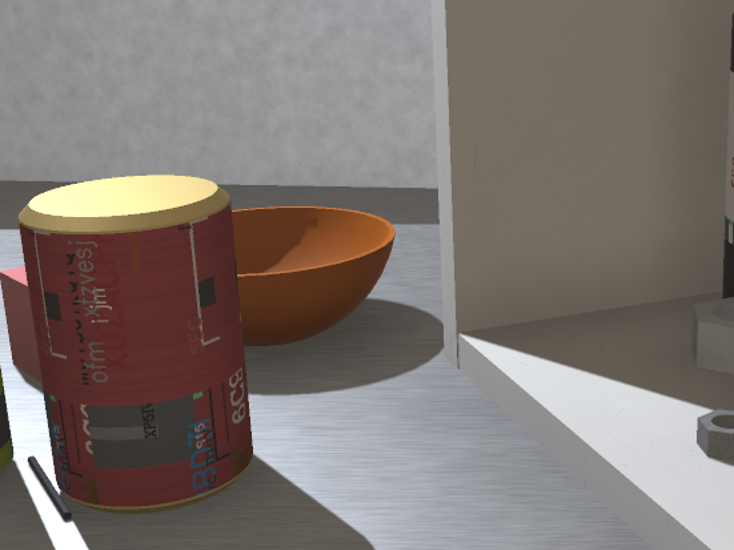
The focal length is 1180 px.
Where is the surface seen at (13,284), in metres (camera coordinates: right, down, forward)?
(-0.165, 0.004, 0.560)

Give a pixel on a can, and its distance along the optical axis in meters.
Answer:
(139, 340), 0.405 meters

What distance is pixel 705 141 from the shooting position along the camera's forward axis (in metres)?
0.55

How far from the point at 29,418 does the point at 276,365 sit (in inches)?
4.48

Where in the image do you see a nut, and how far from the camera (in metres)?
(729,434), 0.397 metres

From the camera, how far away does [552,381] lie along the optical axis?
1.566 ft

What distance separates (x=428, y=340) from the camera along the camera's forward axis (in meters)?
0.58

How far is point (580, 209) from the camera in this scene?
0.54 metres

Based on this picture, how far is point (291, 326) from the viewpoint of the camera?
0.57 meters

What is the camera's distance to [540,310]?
0.55 m

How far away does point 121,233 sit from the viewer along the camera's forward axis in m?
0.39

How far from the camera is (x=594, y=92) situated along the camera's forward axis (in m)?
0.53

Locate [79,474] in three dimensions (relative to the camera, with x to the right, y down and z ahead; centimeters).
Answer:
(-10.2, 7.1, 42.6)
